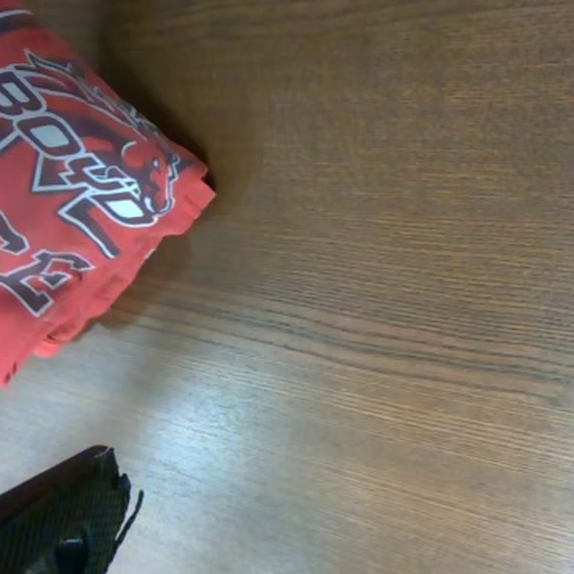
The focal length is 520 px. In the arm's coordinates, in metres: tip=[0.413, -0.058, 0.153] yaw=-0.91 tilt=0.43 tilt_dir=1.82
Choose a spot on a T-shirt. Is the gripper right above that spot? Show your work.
T-shirt: pixel (26, 188)
Where the gripper would land: (498, 276)
Offset right in the picture: about -0.210 m
Offset up in the picture: about 0.039 m
Picture right, in the arm's axes = (cos(yaw), sin(yaw)) = (cos(-0.91), sin(-0.91)) = (0.614, -0.790)
Picture up, in the arm's axes = (-sin(yaw), cos(yaw)) = (0.790, 0.614)
Move = offset right * picture right + offset up * picture up = -0.210 * (0.614, -0.790) + 0.039 * (0.790, 0.614) = (-0.098, 0.190) m
Target = tip + move = (0.413, -0.058) + (-0.098, 0.190) = (0.315, 0.132) m
Length of the move = sqrt((-0.098)^2 + 0.190^2) = 0.214 m
Lined up (within 0.02 m)? 0.214 >= 0.02, so no
